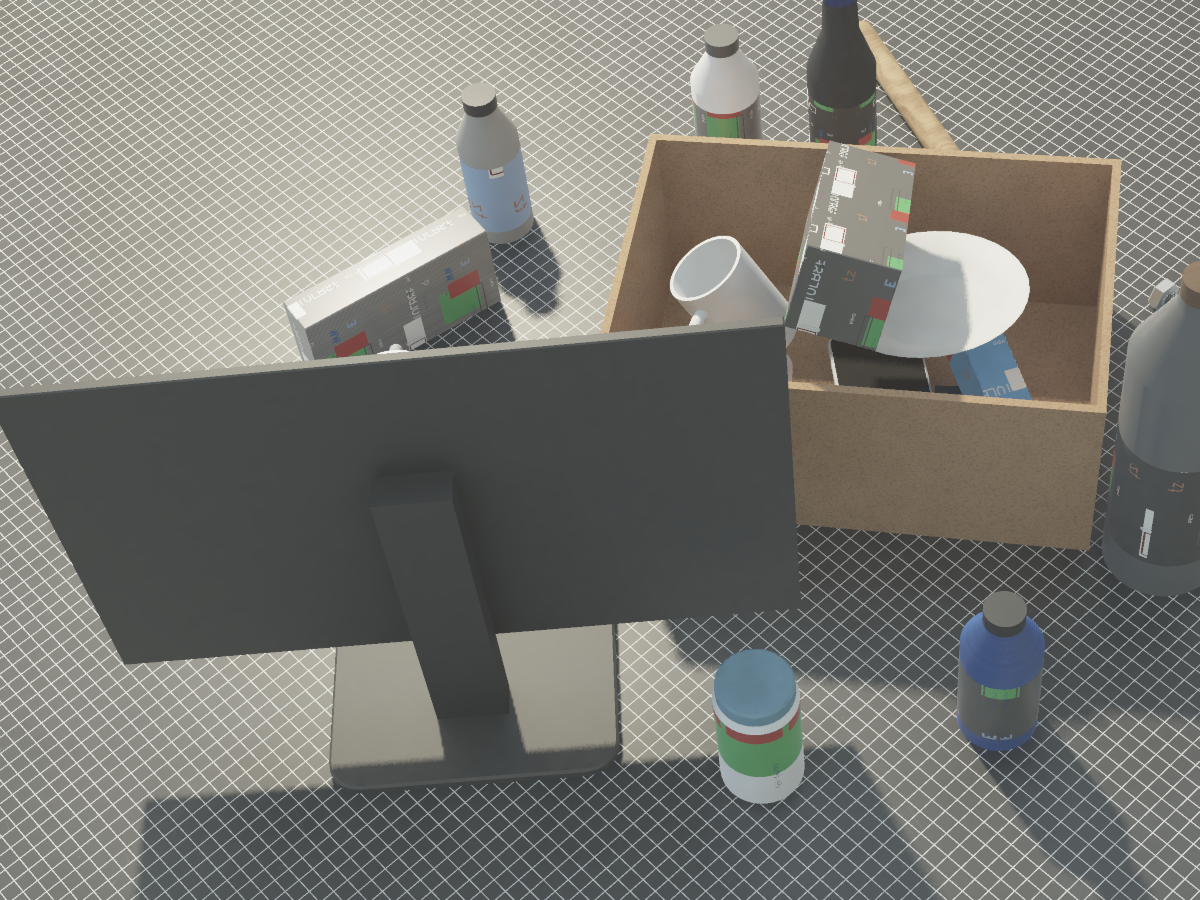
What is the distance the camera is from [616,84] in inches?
80.91

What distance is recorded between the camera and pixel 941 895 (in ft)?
4.911

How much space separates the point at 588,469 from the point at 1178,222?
27.93 inches

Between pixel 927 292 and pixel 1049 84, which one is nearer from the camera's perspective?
pixel 927 292

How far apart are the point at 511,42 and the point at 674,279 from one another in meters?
0.497

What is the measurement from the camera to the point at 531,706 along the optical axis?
1618 mm

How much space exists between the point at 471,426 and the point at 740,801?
14.65 inches

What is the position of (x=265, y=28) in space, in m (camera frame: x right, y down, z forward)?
(-0.339, -0.428, 2.163)

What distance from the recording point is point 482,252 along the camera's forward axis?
184.0 centimetres

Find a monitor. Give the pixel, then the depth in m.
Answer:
(432, 527), 1.428 m

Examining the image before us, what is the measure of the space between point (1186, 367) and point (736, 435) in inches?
12.30

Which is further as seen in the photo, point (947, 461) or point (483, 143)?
point (483, 143)

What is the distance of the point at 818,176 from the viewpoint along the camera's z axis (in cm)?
175.4

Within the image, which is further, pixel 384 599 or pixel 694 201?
pixel 694 201

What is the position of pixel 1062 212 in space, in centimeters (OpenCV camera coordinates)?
(37.6, -19.3, 173.4)

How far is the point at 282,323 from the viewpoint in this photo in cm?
190.6

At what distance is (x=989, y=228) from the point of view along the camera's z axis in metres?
1.764

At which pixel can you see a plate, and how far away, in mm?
(952,295), 1688 mm

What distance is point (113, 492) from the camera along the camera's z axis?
1432mm
